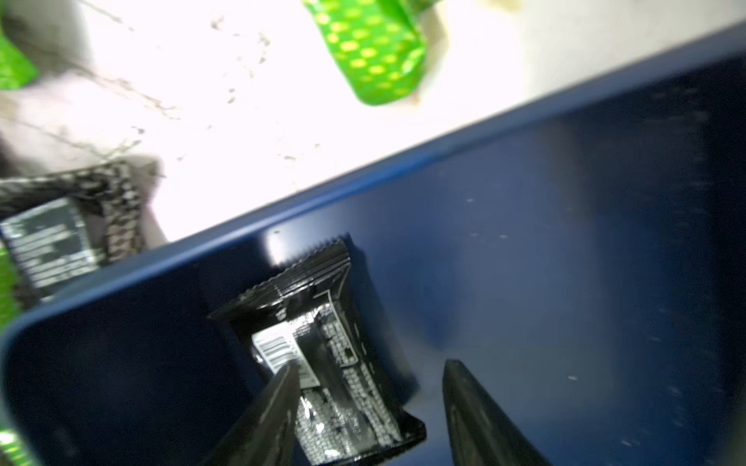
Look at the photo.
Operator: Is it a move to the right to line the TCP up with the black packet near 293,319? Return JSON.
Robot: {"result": false}
